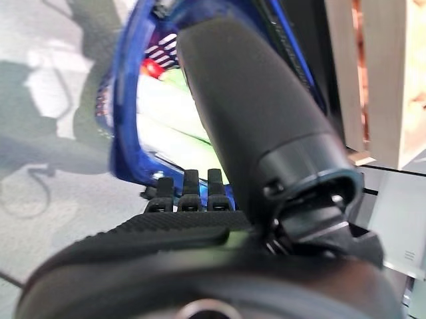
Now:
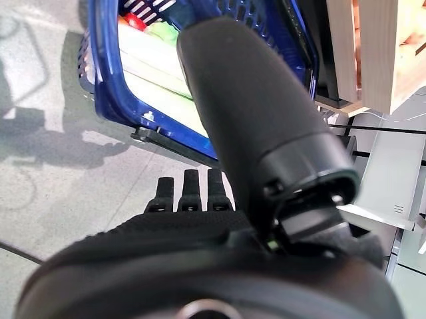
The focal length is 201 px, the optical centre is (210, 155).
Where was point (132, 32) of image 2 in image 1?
[149, 79]
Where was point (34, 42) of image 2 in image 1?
[58, 80]
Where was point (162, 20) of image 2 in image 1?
[178, 66]
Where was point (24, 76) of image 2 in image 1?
[44, 110]
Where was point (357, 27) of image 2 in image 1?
[364, 86]
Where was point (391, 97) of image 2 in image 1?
[399, 153]
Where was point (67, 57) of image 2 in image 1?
[86, 94]
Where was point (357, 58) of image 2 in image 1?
[365, 113]
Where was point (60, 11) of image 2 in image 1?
[85, 54]
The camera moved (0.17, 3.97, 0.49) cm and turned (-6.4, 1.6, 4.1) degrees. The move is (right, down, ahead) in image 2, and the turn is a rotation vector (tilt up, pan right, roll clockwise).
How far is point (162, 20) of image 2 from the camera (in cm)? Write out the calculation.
In image 1: (178, 66)
Lens distortion: small
Without the rotation = (178, 66) rotated by (6.4, -1.6, -4.1) degrees = (163, 40)
Parallax in y = 40 − 20 = 20 px
Pixels from centre = 40 − 155 = -115 px
Depth = (focal length × move down − pixels from centre × move ahead) / parallax = (201 × 3.97 − (-115) × 0.49) / 20 = (797.97 − (-56.35)) / 20 = 854.32 / 20 = 42.7 cm
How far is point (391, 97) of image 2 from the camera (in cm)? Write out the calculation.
In image 1: (399, 153)
Lens distortion: small
Without the rotation = (399, 153) rotated by (6.4, -1.6, -4.1) degrees = (389, 118)
Parallax in y = 118 − 97 = 21 px
Pixels from centre = 118 − 155 = -37 px
Depth = (focal length × move down − pixels from centre × move ahead) / parallax = (201 × 3.97 − (-37) × 0.49) / 21 = (797.97 − (-18.13)) / 21 = 816.1 / 21 = 38.9 cm
